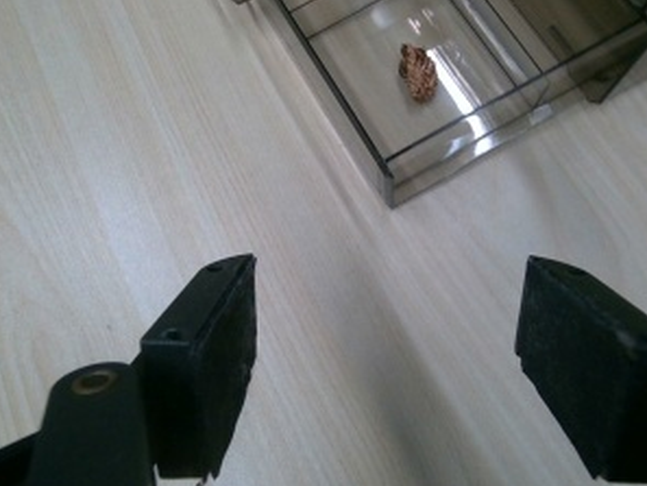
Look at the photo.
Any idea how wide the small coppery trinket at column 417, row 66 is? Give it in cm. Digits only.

1.3

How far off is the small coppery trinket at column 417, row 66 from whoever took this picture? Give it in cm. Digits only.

17.7

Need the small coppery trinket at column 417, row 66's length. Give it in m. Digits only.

0.020

